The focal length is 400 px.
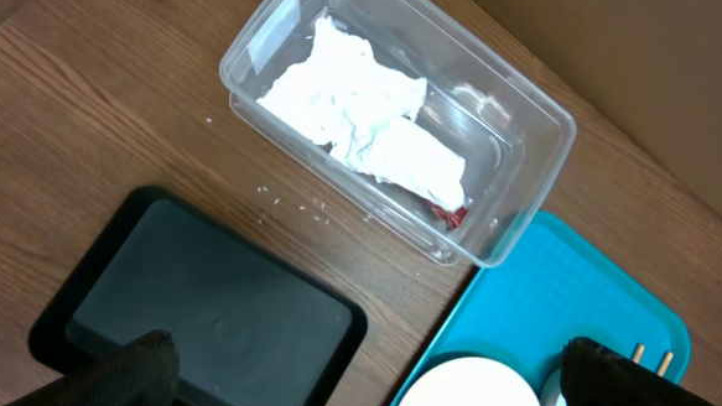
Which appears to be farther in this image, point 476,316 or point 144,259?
point 476,316

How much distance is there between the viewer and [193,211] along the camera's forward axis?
431 mm

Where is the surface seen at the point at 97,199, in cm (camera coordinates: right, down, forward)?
(-27.0, -0.3, 41.8)

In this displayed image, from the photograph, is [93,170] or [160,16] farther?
[160,16]

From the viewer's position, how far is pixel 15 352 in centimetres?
39.0

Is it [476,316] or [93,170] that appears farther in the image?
[476,316]

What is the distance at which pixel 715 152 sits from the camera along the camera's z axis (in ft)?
1.53

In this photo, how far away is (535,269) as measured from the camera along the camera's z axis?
49.3cm

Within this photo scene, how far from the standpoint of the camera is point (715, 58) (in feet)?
1.25

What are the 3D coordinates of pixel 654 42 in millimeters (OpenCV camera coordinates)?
(304, -166, 406)

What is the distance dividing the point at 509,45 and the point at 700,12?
20.6 cm

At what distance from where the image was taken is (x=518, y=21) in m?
0.51

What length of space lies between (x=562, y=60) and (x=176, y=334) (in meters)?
0.56

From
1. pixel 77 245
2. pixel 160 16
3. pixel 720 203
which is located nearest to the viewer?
pixel 77 245

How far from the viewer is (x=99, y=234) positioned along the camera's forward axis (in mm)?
414

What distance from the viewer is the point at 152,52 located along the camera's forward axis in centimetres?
44.4

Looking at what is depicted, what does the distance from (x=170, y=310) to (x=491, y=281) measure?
360 millimetres

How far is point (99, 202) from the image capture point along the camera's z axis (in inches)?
16.43

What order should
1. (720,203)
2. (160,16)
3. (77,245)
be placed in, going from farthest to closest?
(720,203), (160,16), (77,245)

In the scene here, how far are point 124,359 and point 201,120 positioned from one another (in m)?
0.41

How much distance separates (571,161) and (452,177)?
0.21 m

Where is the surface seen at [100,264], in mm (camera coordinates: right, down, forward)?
(-262, 62, 409)

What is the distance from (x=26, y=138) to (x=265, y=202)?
244 millimetres
